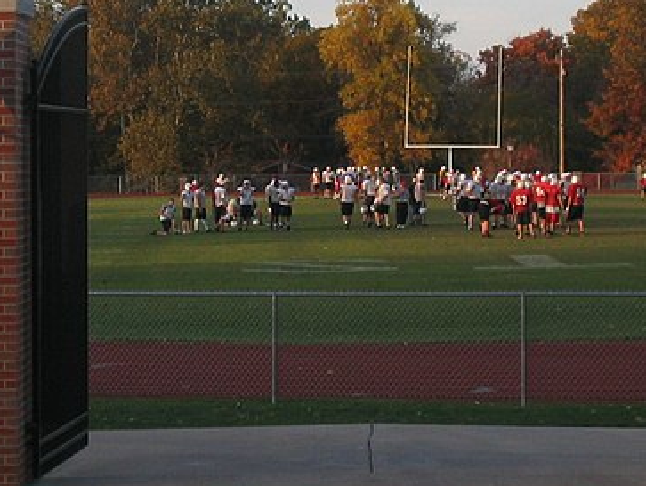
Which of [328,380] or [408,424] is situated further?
[328,380]

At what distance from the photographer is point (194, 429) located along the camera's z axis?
1461 centimetres

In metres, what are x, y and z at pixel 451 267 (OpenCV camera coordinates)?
(2.61, 0.51, 34.23)

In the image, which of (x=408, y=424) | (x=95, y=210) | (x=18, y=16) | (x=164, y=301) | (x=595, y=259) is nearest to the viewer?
(x=18, y=16)

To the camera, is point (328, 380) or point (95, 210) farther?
point (95, 210)

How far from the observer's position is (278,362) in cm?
1992

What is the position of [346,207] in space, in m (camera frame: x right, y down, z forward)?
(0.72, -1.11, 52.43)

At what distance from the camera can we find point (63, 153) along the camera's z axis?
41.4 feet

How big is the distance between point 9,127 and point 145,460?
3.06 m

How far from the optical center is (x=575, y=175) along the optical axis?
48731 mm

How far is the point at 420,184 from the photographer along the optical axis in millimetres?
54444

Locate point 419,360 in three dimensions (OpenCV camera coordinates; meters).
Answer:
(1.14, 1.39, 19.95)

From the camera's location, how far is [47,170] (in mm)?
12109

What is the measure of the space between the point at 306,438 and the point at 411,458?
122 centimetres

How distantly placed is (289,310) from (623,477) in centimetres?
1445

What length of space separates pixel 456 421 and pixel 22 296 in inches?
203

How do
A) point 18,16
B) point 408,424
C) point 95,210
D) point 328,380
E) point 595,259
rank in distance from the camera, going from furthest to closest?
point 95,210 > point 595,259 > point 328,380 > point 408,424 > point 18,16

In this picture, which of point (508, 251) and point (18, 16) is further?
point (508, 251)

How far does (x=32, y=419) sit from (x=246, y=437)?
2581 mm

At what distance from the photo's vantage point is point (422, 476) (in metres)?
12.3

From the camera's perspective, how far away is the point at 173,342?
71.2ft

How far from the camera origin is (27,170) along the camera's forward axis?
11718mm

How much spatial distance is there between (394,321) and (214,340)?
3.19 m
